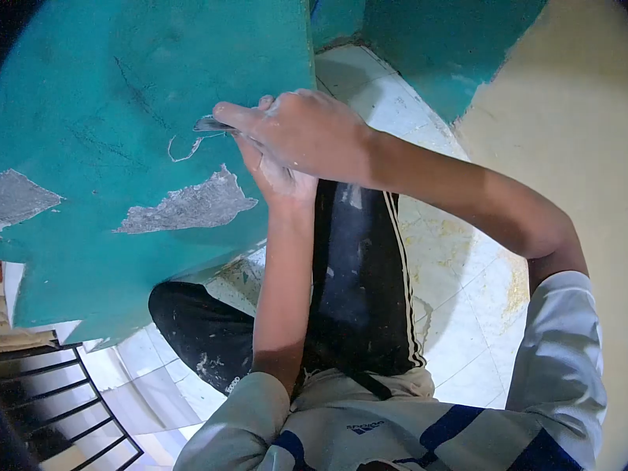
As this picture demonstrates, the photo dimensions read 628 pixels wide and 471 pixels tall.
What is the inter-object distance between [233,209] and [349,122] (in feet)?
1.012

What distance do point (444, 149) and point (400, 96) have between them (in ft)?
0.971

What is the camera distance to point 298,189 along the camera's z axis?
0.852ft

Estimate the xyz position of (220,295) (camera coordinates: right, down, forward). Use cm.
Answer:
(-33.9, 21.2, 80.9)

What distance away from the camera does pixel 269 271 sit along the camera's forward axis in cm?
29.6

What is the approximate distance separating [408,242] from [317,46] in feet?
3.271

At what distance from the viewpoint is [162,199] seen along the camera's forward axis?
0.268 meters

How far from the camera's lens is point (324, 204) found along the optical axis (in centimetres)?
41.2

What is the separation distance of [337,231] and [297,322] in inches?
6.41

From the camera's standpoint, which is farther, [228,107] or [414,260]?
[414,260]

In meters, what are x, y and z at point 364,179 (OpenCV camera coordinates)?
(0.043, -0.049, 0.201)

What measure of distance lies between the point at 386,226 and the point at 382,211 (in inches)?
1.05

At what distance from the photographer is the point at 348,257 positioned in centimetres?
39.3

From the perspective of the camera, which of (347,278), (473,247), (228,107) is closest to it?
(228,107)

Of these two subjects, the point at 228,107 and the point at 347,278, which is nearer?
the point at 228,107

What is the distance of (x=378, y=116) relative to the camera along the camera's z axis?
2.794 ft

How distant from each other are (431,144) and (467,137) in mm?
153

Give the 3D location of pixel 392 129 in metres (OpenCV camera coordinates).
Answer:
(0.298, -0.412, 0.833)

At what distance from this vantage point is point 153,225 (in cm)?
30.2

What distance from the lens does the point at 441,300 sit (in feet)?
2.421

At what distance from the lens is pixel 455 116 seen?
73.8 cm

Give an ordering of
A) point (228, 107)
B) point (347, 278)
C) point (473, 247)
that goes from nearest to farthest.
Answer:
point (228, 107) → point (347, 278) → point (473, 247)
